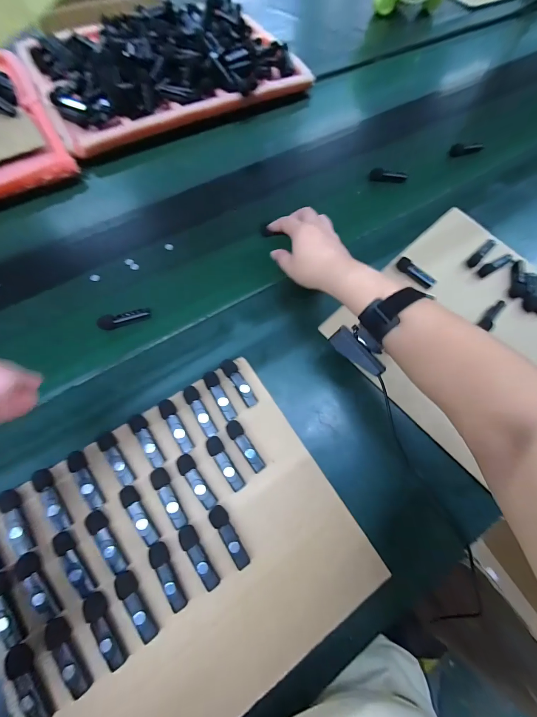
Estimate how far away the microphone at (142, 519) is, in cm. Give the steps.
Opposite edges: (124, 487), (153, 544)
Actual size across the view ≈ 6.7 cm
Size in pixels = sqrt((153 - 124)^2 + (544 - 487)^2) = 64 px
Focal length ≈ 290 px
Depth = focal length * actual size / size in pixels = 290 * 6.7 / 64 = 30.4 cm
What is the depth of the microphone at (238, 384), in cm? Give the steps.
Opposite edges: (224, 360), (255, 405)
Actual size across the view ≈ 6.8 cm
Size in pixels = sqrt((255 - 224)^2 + (405 - 360)^2) = 55 px
Depth = focal length * actual size / size in pixels = 290 * 6.8 / 55 = 35.9 cm
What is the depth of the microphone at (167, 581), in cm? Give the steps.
Opposite edges: (154, 544), (180, 610)
Actual size across the view ≈ 7.2 cm
Size in pixels = sqrt((180 - 154)^2 + (610 - 544)^2) = 71 px
Depth = focal length * actual size / size in pixels = 290 * 7.2 / 71 = 29.4 cm
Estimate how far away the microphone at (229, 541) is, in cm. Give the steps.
Opposite edges: (213, 508), (246, 566)
Actual size across the view ≈ 7.1 cm
Size in pixels = sqrt((246 - 213)^2 + (566 - 508)^2) = 67 px
Depth = focal length * actual size / size in pixels = 290 * 7.1 / 67 = 30.7 cm
